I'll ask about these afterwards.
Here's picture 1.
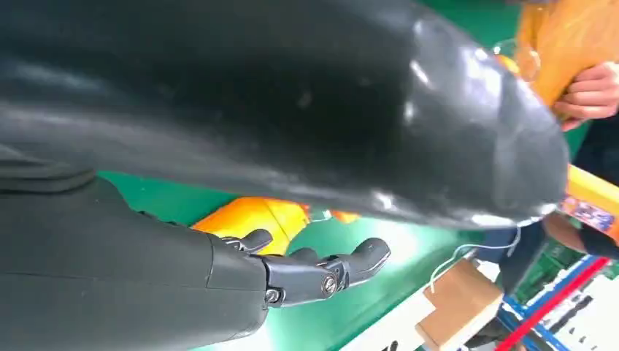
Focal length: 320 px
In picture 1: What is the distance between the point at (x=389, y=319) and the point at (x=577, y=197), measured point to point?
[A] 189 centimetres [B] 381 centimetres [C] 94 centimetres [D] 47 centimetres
[D]
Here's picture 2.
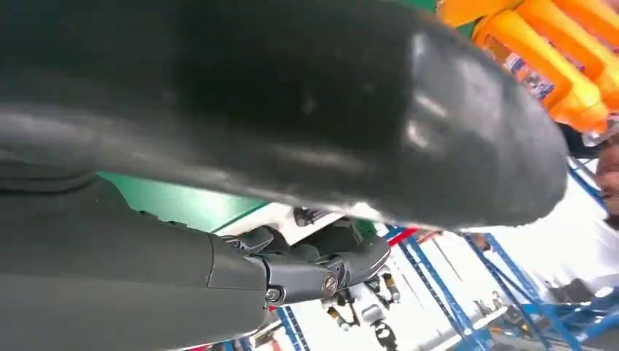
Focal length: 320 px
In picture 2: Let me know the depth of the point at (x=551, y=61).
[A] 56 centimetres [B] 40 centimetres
[A]
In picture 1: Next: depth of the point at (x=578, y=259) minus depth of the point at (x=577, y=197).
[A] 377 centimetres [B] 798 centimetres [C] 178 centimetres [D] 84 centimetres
[C]
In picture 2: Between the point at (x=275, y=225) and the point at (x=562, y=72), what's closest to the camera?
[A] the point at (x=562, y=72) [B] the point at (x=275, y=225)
[A]
